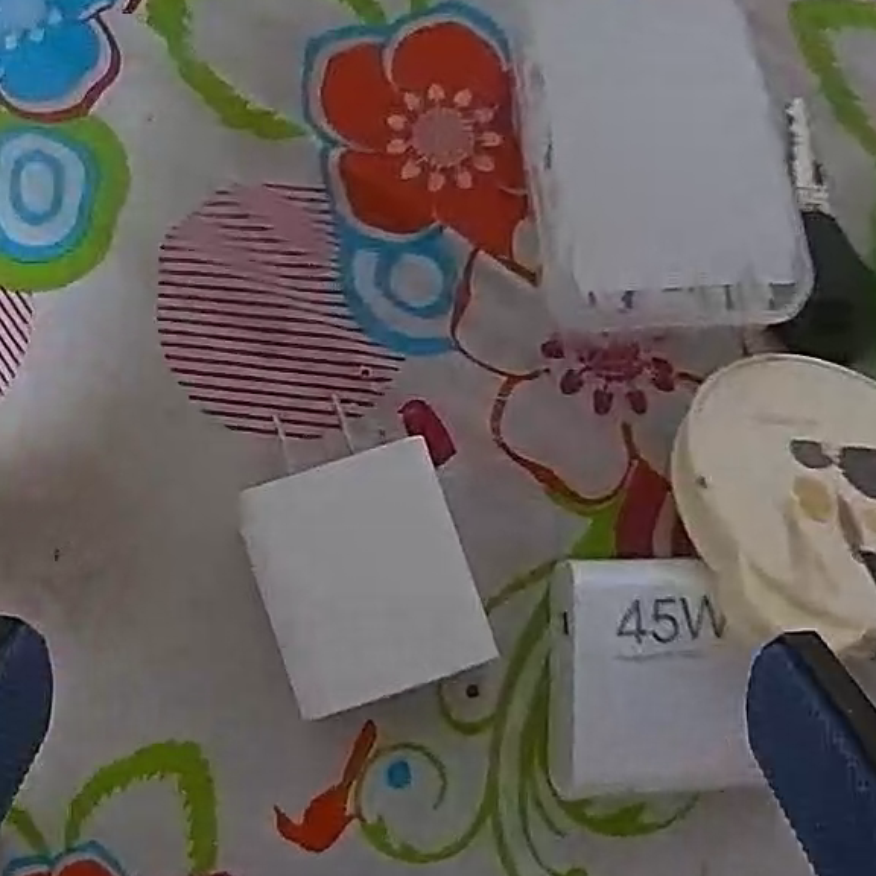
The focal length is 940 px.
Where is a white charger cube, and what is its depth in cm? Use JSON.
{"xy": [353, 546], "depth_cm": 17.2}
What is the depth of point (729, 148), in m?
0.192
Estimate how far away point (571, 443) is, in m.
0.202
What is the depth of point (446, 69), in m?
0.230
